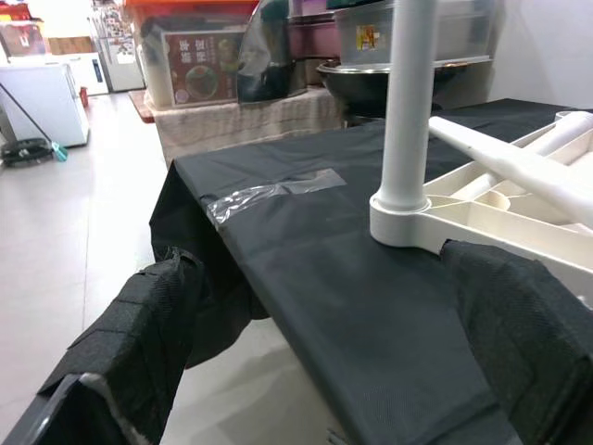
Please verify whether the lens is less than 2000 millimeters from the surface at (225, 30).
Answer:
yes
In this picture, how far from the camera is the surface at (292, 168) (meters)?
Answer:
0.552 meters
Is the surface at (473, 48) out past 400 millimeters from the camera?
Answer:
yes
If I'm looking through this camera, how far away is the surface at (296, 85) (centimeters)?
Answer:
119.3 centimeters
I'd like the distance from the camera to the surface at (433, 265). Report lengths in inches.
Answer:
12.9 inches
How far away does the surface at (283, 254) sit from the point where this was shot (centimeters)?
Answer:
35.6 centimeters
